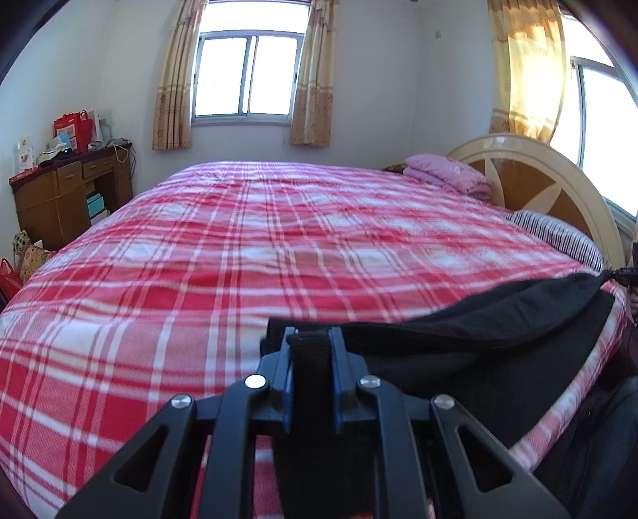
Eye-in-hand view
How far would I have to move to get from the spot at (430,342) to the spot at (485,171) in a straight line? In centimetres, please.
The spot at (485,171) lies at a distance from the spot at (430,342) of about 180.1 centimetres.

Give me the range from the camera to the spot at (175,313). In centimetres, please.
The estimated depth of the spot at (175,313) from the camera is 18.4 centimetres.

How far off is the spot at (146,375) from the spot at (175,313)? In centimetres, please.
The actual distance between the spot at (175,313) and the spot at (146,375) is close to 6.8 centimetres.

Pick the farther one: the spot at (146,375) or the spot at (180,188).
Of the pair the spot at (146,375) and the spot at (180,188), the one farther out is the spot at (180,188).

